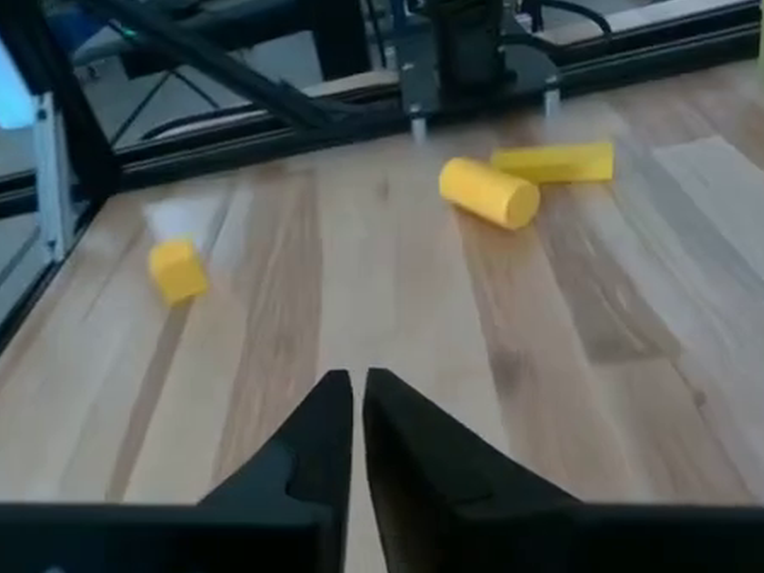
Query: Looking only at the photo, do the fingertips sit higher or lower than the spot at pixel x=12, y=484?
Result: Higher
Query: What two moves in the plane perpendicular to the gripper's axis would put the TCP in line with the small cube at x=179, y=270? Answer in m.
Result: Left by 0.095m, then down by 0.056m
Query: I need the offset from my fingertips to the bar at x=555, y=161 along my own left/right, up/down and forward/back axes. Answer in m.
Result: Right by 0.154m, then up by 0.014m, then forward by 0.278m
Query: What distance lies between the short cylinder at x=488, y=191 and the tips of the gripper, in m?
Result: 0.272m
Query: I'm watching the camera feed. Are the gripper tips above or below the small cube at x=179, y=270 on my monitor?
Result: Below
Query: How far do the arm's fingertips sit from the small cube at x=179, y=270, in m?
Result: 0.284m
